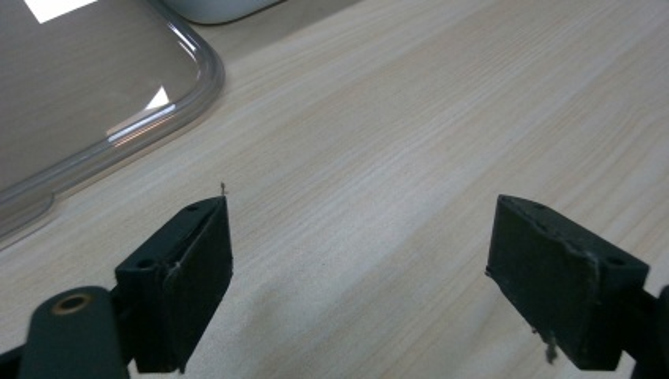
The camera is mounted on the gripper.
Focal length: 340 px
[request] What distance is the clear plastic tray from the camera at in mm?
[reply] 177 millimetres
